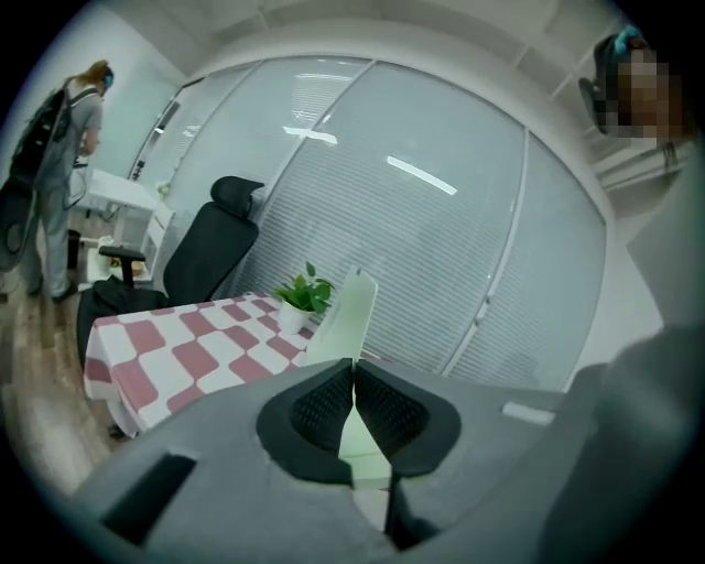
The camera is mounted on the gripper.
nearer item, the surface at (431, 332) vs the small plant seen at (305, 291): small plant seen at (305, 291)
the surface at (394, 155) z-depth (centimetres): 64.1
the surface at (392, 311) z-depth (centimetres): 67.4
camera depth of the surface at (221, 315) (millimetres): 383
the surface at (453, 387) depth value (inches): 2.4
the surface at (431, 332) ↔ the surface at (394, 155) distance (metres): 0.803
